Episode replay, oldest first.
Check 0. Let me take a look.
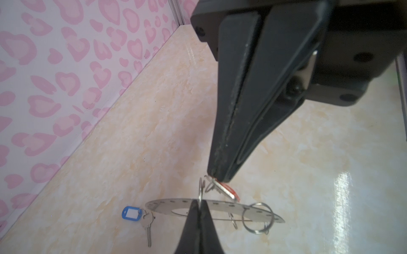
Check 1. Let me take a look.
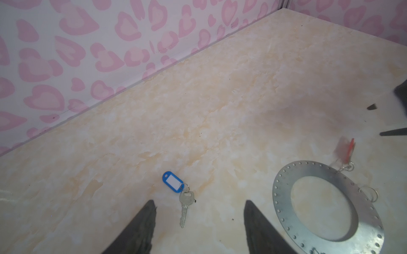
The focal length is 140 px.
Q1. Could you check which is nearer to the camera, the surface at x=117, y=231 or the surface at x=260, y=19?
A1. The surface at x=117, y=231

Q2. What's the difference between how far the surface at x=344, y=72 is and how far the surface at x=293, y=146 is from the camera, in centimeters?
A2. 8.6 cm

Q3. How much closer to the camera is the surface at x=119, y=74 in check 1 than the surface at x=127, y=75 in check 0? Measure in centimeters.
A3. 15.2 cm

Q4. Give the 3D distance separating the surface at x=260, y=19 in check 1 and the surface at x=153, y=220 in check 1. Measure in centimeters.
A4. 71.6 cm

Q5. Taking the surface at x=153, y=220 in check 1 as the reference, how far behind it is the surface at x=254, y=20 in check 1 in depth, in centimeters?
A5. 47.8 cm

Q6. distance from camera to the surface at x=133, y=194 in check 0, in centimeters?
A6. 31.4 cm

